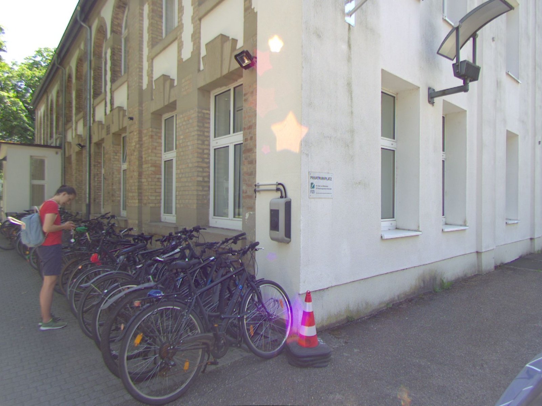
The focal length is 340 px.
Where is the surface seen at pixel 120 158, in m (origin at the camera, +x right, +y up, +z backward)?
(-4.33, 1.24, -9.60)

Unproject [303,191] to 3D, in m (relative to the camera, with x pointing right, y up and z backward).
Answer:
(0.35, 0.12, -3.69)

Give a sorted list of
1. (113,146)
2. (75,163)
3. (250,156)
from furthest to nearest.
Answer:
(75,163)
(113,146)
(250,156)

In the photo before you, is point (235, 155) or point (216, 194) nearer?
point (235, 155)

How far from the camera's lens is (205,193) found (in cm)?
578

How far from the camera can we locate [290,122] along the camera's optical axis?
3.81m

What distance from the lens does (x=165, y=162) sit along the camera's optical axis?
731 cm

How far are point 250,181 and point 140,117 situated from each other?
4310 millimetres

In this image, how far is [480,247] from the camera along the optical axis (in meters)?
7.15

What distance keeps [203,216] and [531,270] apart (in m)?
7.26

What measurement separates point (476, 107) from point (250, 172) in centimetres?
542

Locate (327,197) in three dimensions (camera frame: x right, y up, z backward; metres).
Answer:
(0.66, 0.06, -3.96)

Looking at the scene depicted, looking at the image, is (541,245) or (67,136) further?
(67,136)

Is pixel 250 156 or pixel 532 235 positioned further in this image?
pixel 532 235

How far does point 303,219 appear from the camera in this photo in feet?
12.1

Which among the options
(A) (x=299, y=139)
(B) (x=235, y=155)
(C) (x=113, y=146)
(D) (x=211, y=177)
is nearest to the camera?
(A) (x=299, y=139)

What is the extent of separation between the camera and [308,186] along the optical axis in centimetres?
373

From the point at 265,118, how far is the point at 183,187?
2569 millimetres

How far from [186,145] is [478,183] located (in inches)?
237

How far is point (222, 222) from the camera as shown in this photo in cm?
554

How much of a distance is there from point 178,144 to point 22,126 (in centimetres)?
2800

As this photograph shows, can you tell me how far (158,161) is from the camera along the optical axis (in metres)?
7.35

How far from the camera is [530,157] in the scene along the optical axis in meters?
9.83
